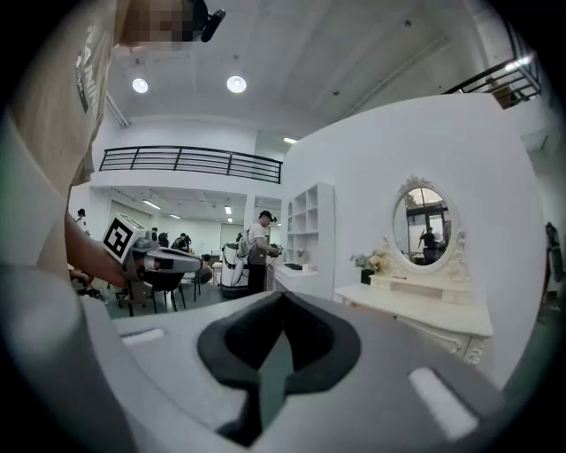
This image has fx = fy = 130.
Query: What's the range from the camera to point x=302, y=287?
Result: About 1.48 metres from the camera.
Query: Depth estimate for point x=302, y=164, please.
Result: Looks like 2.77 metres.
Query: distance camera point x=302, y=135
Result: Roughly 4.43 metres from the viewpoint.
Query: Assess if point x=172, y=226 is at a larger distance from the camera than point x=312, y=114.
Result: Yes.
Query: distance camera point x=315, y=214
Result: It's 1.87 metres away.
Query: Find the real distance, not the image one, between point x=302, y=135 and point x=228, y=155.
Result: Roughly 2.76 metres in a straight line.
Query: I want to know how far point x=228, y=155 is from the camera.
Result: About 3.64 metres from the camera.
